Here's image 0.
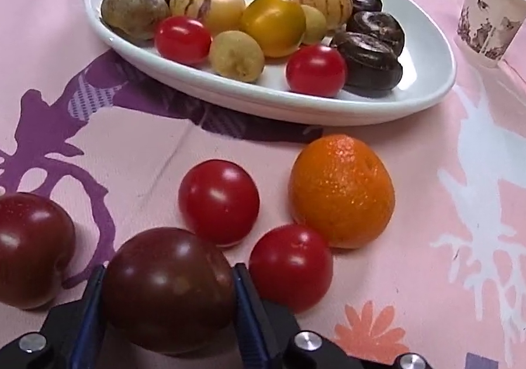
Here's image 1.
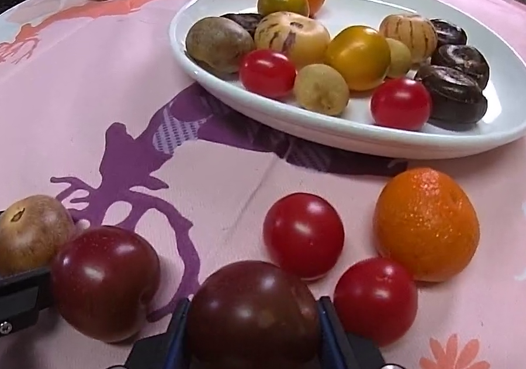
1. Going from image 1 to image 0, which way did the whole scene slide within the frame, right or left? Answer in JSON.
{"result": "left"}
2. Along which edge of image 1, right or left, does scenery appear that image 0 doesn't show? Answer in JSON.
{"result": "left"}
